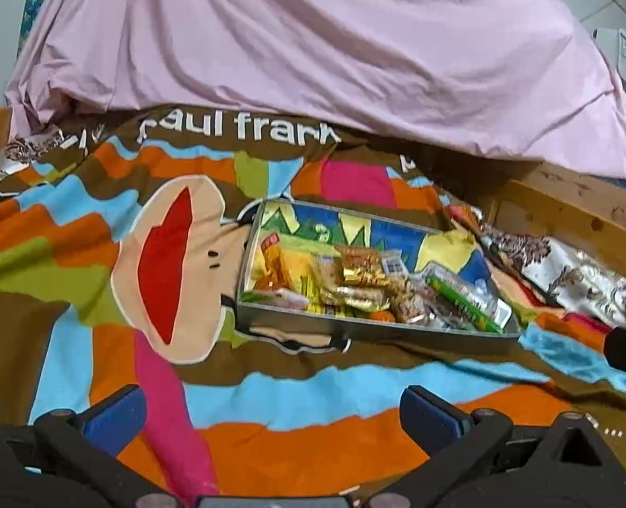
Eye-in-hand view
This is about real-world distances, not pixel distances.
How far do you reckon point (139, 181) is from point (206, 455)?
42 cm

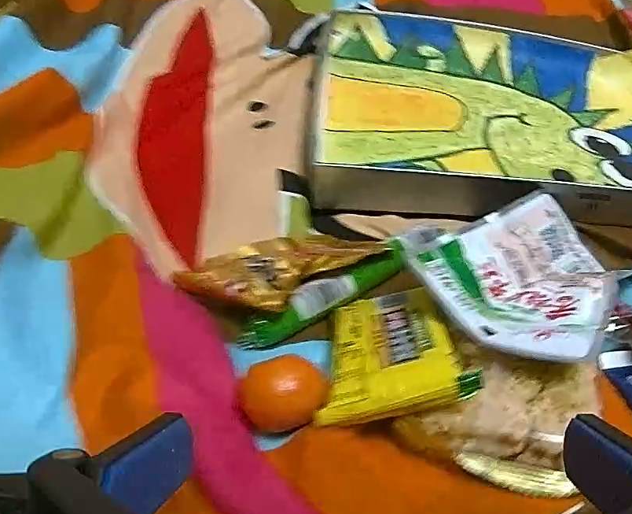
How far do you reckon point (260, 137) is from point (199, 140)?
4 cm

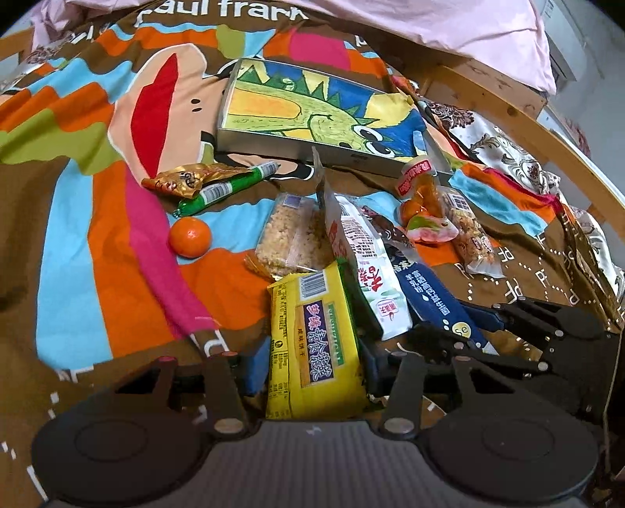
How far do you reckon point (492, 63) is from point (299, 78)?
60 cm

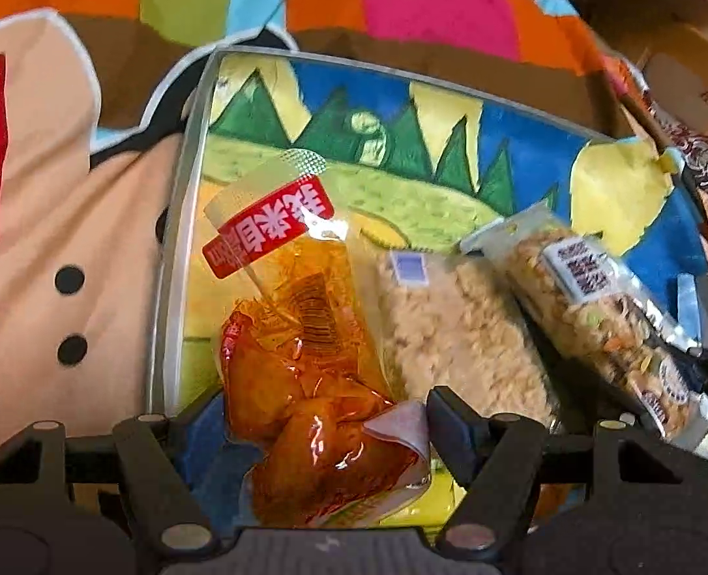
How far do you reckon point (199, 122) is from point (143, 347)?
12 cm

